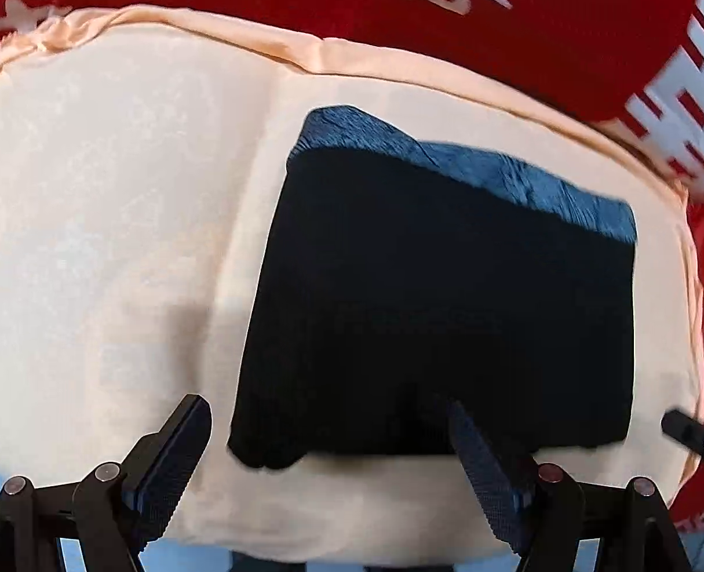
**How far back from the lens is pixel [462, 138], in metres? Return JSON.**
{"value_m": 0.304}

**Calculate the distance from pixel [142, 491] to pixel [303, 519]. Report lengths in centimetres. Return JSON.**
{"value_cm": 21.7}

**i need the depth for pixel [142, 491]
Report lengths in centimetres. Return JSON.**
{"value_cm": 5.9}

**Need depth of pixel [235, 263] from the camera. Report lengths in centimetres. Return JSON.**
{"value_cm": 25.9}

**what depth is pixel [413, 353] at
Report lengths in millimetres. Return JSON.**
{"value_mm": 179}

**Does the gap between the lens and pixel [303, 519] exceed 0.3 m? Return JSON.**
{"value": false}

